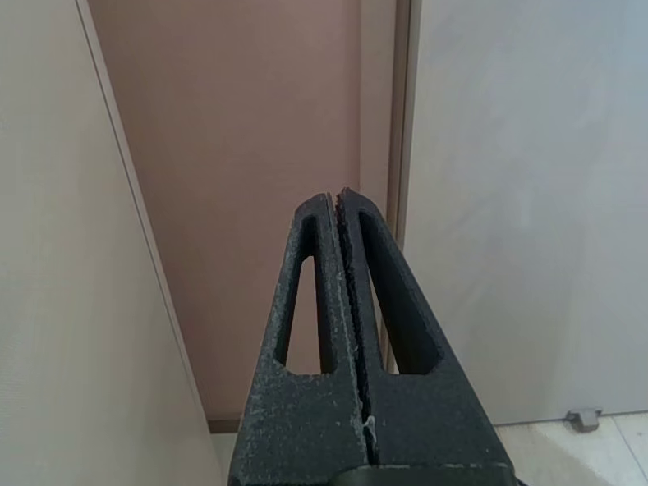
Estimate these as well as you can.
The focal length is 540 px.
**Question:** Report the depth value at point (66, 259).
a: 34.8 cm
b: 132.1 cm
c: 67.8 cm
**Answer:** a: 34.8 cm

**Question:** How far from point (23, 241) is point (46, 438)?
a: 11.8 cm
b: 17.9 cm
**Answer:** a: 11.8 cm

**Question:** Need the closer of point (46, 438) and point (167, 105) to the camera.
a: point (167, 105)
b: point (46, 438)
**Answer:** b: point (46, 438)

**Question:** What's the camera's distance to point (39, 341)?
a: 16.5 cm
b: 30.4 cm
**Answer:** b: 30.4 cm

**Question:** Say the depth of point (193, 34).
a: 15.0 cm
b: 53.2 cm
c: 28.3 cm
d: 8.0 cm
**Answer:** b: 53.2 cm

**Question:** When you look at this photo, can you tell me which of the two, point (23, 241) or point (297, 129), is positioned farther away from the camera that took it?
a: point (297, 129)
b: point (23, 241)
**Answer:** a: point (297, 129)

